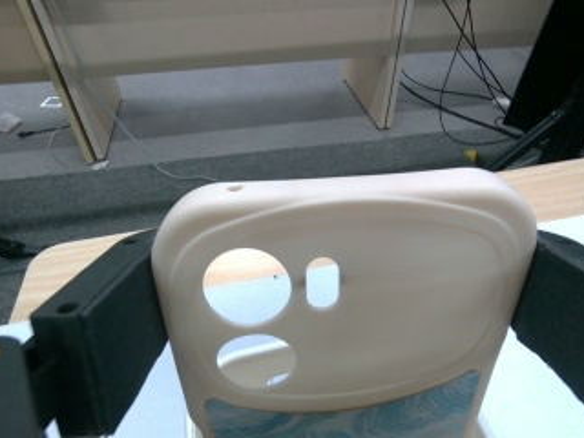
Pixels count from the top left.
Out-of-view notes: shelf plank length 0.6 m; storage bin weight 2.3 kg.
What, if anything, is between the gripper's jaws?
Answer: A cream phone case
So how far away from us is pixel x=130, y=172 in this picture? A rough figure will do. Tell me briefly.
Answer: Depth: 1.5 metres.
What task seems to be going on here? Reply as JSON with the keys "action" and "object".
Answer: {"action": "gripping or holding", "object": "phone case"}
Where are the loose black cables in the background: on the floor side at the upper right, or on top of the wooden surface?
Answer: At the upper right, by the floor
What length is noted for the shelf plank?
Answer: The shelf plank is noted as 0.6 m long.
